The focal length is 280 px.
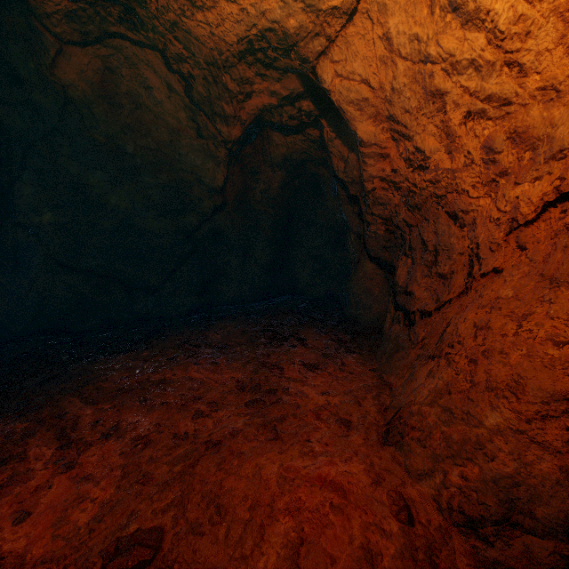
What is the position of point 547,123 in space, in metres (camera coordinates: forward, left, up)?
(2.02, -1.87, 1.15)

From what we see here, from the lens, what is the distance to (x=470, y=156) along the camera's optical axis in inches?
105

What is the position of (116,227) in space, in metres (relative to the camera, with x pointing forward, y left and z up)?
(5.65, 3.33, 1.14)

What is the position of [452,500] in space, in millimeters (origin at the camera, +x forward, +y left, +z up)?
(1462, -861, -1108)

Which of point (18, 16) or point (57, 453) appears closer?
point (57, 453)

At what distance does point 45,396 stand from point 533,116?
15.7 feet

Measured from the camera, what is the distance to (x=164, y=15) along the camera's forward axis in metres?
3.65

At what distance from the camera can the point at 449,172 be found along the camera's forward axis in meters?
2.94

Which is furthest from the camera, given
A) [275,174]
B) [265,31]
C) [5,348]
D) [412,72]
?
[275,174]

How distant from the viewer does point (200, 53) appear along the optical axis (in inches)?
161

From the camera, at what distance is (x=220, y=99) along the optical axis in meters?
4.58

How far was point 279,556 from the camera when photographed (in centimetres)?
126

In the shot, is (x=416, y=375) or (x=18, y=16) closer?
(x=416, y=375)

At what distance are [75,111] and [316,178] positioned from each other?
4.43m

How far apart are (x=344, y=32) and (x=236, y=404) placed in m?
4.29

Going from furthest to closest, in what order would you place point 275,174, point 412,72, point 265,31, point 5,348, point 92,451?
point 275,174
point 5,348
point 265,31
point 412,72
point 92,451

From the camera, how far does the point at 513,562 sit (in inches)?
48.5

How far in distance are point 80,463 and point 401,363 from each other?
2.79 meters

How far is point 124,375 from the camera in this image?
3.08m

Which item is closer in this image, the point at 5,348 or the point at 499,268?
the point at 499,268

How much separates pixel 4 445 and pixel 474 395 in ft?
10.5

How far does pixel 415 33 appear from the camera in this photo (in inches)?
112

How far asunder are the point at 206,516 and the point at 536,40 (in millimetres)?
3590
